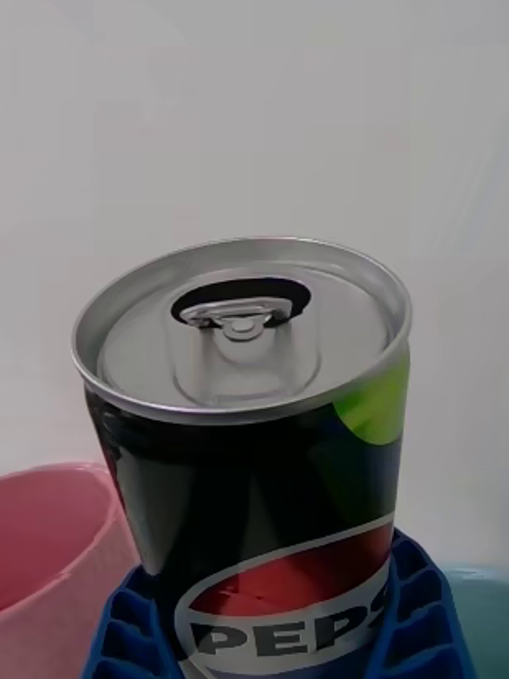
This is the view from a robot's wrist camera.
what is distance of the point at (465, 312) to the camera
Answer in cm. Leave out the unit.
23.3
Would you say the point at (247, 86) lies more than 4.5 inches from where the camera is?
Yes.
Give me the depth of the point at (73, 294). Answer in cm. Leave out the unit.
38.9
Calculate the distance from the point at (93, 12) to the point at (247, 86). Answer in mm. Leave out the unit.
89
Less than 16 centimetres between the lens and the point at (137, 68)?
No.
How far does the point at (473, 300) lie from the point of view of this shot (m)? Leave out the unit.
0.229
